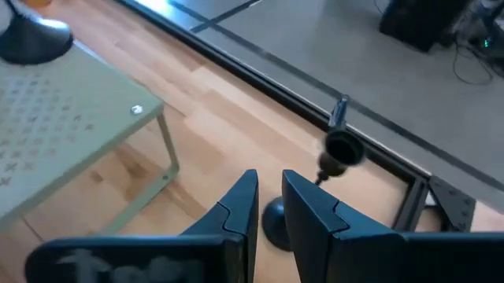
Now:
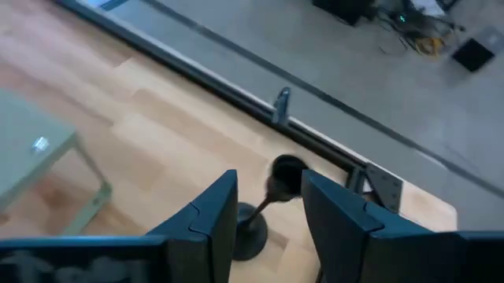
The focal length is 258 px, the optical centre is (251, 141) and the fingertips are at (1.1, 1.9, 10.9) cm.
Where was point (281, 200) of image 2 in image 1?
[335, 174]
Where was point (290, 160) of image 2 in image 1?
[343, 136]
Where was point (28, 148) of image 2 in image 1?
[128, 109]
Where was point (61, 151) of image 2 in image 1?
[148, 118]
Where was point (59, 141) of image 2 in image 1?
[149, 109]
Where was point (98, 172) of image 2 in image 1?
[172, 150]
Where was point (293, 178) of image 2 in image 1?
[346, 152]
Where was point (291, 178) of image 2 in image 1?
[344, 152]
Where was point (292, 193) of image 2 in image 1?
[346, 163]
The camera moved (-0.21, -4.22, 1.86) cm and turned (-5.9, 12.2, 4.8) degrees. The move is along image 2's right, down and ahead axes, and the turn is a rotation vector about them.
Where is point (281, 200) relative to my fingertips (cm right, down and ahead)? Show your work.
In image 1: (335, 174)
Lens distortion: small
Corrected for the turn = (335, 174) rotated by (5.9, -12.2, -4.8) degrees = (278, 142)
Parallax in y = 142 - 200 = -58 px
Pixels from centre = 142 - 141 = 1 px
Depth = (focal length × move down - pixels from centre × move ahead) / parallax = (258 × (-4.22) - 1 × 1.86) / (-58) = (-1088.76 - 1.86) / (-58) = -1090.62 / (-58) = 18.8 cm
Right of the camera = (x - centre x) × depth / focal length = (281 - 251) × 18.8 / 258 = 2.2 cm
Down from the camera = (y - centre y) × depth / focal length = (200 - 141) × 18.8 / 258 = 4.3 cm
Offset = (right, down, depth) - fingertips = (2.2, 4.3, 18.8) - (1.1, 1.9, 10.9) = (1.1, 2.4, 7.9) cm
Would the fingertips close on that exact spot? no
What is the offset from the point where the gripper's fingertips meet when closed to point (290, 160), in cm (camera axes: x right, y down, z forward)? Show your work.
In image 1: (343, 136)
Lens distortion: small
Corrected for the turn = (343, 136) rotated by (5.9, -12.2, -4.8) degrees = (283, 105)
Parallax in y = 105 - 160 = -55 px
Pixels from centre = 105 - 141 = -36 px
Depth = (focal length × move down - pixels from centre × move ahead) / parallax = (258 × (-4.22) - (-36) × 1.86) / (-55) = (-1088.76 - (-66.96)) / (-55) = -1021.8 / (-55) = 18.6 cm
Right of the camera = (x - centre x) × depth / focal length = (290 - 251) × 18.6 / 258 = 2.8 cm
Down from the camera = (y - centre y) × depth / focal length = (160 - 141) × 18.6 / 258 = 1.4 cm
Offset = (right, down, depth) - fingertips = (2.8, 1.4, 18.6) - (1.1, 1.9, 10.9) = (1.7, -0.5, 7.7) cm
Would the fingertips close on that exact spot? no
